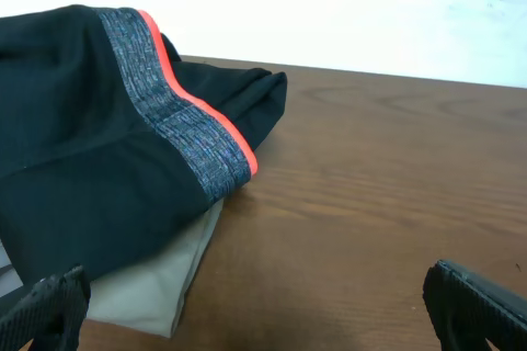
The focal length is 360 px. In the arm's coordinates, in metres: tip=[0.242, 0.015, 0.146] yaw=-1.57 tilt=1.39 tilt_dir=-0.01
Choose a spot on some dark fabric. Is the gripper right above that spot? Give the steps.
Dark fabric: pixel (87, 185)
Spot straight below the gripper: below the picture
Offset right in the picture ≈ -0.089 m
Offset up in the picture ≈ 0.087 m
Picture right, in the arm's axes = (cos(yaw), sin(yaw)) = (cos(-1.57), sin(-1.57)) = (0.001, -1.000)
Picture up, in the arm's axes = (-sin(yaw), cos(yaw)) = (1.000, 0.001)
Move = offset right × picture right + offset up × picture up = -0.089 × (0.001, -1.000) + 0.087 × (1.000, 0.001) = (0.087, 0.089) m
New position = tip + move = (0.242, 0.015) + (0.087, 0.089) = (0.329, 0.104) m
Distance to move = √(0.087² + 0.089²) = 0.124 m
Lined up (within 0.02 m)? 0.124 ≥ 0.02, so no
